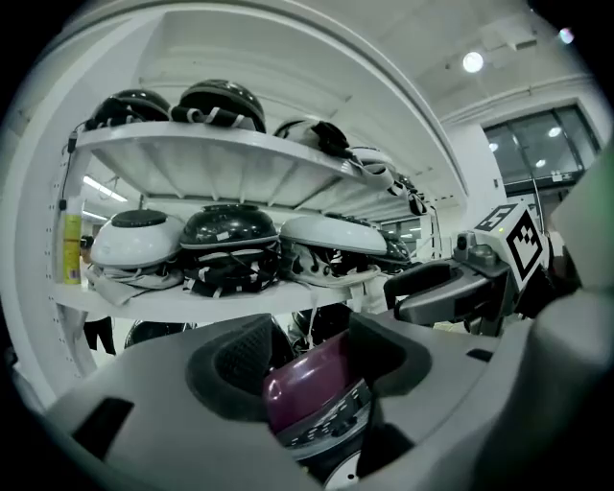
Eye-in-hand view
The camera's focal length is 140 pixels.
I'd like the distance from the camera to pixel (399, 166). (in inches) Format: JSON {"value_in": 76.9}
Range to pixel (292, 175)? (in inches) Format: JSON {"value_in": 21.1}
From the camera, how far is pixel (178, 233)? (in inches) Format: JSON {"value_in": 12.9}
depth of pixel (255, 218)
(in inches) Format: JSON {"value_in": 15.0}
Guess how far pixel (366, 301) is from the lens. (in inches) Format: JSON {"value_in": 18.3}
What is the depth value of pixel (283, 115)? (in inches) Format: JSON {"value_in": 45.2}
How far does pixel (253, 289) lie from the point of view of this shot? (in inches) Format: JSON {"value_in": 13.0}
